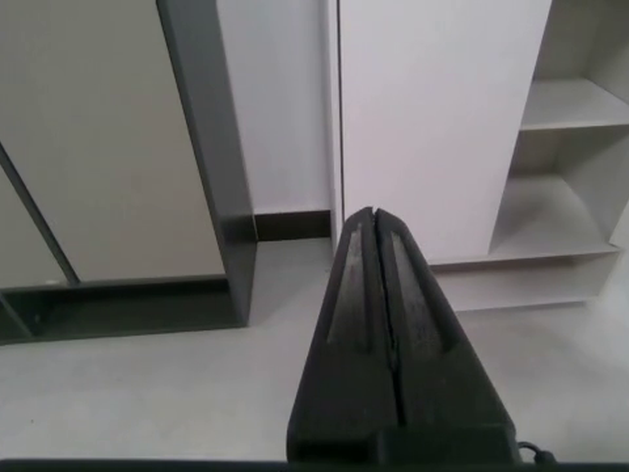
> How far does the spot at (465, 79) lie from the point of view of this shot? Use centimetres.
53.0 centimetres.
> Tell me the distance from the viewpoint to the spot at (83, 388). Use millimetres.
748 millimetres.
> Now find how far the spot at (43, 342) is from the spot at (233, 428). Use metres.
0.427 metres.
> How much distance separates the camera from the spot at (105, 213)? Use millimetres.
644 millimetres.
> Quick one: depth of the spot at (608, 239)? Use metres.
0.721 metres.
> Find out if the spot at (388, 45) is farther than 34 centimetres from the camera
Yes.
